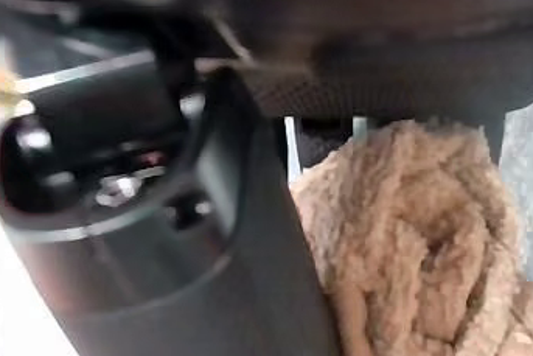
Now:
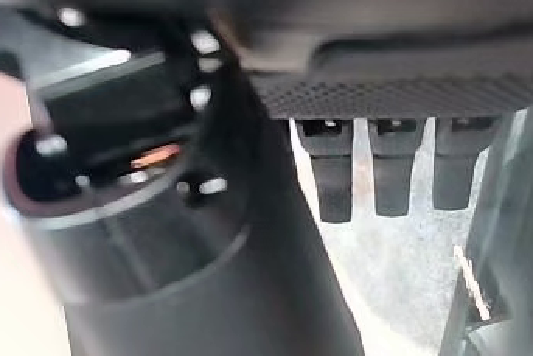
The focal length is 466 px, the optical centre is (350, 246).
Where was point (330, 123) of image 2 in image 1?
moved
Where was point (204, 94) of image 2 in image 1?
moved
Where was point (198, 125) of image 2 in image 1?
on the gripper
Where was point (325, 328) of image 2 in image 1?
on the gripper
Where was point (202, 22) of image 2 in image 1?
on the gripper
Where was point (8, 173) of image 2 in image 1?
on the gripper
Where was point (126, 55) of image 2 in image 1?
moved
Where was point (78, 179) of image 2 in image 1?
on the gripper
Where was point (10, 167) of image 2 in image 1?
on the gripper
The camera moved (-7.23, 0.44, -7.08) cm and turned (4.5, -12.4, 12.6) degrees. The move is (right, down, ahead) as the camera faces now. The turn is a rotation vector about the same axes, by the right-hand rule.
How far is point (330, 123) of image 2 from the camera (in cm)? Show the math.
In image 1: it moved, so can't triangulate
Depth by eye ≈ 12.1 cm
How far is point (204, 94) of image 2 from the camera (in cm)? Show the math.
In image 1: it moved, so can't triangulate
Depth by eye ≈ 5.4 cm
